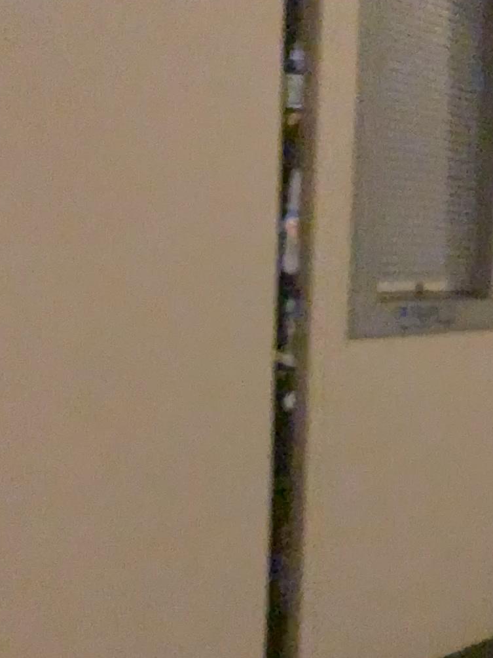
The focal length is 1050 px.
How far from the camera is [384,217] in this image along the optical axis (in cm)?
379

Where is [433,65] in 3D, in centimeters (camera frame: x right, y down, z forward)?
(71, -100, 400)

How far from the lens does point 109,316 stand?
2.80 meters

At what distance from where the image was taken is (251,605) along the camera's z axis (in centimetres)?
339

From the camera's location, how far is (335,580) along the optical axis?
3.68 metres

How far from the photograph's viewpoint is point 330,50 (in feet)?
11.3

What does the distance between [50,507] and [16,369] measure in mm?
371

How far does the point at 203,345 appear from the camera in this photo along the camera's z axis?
309cm

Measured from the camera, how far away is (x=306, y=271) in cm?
340

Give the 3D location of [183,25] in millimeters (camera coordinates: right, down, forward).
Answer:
(-171, -827, 2925)

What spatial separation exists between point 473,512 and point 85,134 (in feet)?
8.31

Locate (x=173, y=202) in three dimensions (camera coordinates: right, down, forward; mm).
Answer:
(-200, -348, 2949)

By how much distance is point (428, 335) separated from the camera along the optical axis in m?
4.03

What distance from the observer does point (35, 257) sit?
2613mm
